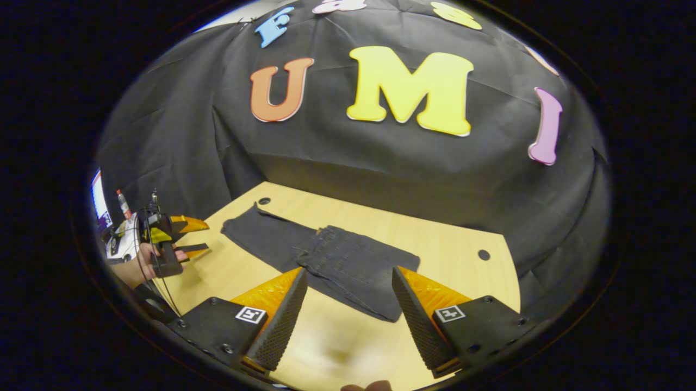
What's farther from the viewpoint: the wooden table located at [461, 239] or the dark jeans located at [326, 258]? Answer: wooden table
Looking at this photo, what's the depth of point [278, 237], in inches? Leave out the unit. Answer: 19.2
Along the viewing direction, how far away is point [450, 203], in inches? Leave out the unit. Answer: 20.5
